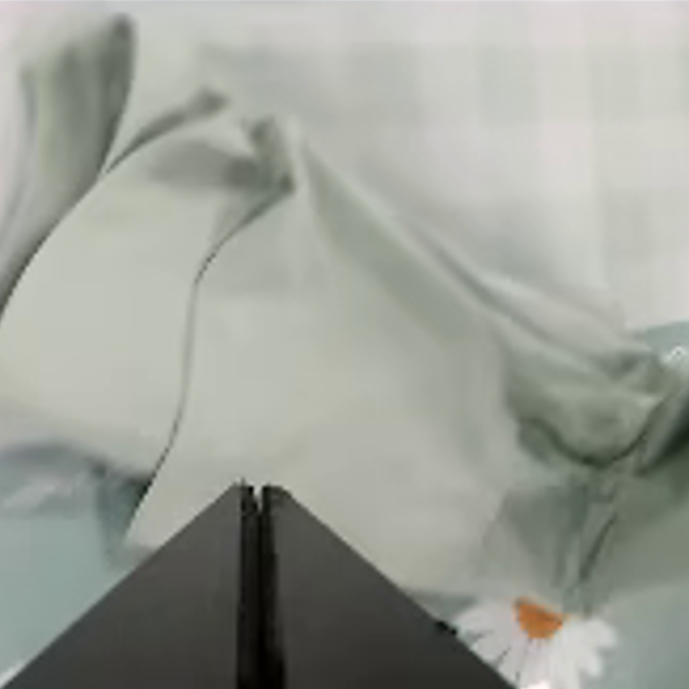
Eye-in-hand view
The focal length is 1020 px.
Is the surface at (221, 369) less than 20 cm away from where the picture was taken? Return a boolean. -> False
Of the surface at (192, 395) and the surface at (483, 475), which is a longer way from the camera? -> It would be the surface at (483, 475).
Find the depth of the surface at (82, 264). -> Around 38.2 cm.
How far back from the lens is the surface at (445, 120)? -> Close to 48.4 cm.
How much distance separates the camera from the surface at (48, 530)? -> The surface at (48, 530) sits about 37.6 cm away.
From the viewpoint of this shot, is the surface at (2, 234) under 50 cm away? Return a boolean. -> True
